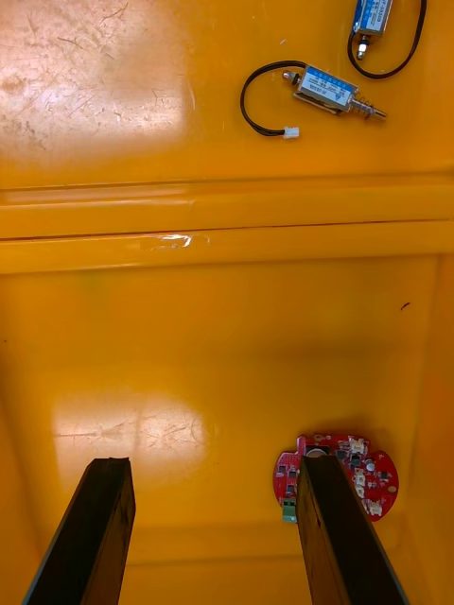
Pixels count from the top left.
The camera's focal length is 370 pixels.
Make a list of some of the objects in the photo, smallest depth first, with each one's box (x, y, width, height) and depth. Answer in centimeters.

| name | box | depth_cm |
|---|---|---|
| small metal solenoid | [352, 0, 41, 60] | 18.2 |
| small metal solenoid | [283, 65, 104, 54] | 19.2 |
| yellow plastic bin | [0, 0, 454, 605] | 24.0 |
| red circuit board | [273, 434, 126, 88] | 26.8 |

